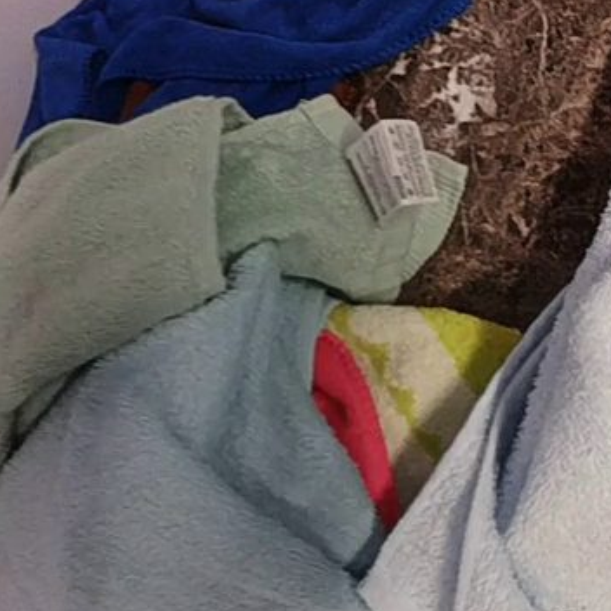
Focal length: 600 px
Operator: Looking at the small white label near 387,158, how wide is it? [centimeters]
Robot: about 2.4cm
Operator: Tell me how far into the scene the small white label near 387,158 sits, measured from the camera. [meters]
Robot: about 0.185m
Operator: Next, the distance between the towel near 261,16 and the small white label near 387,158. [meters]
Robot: about 0.117m
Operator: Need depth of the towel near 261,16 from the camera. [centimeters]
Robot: about 24.1cm
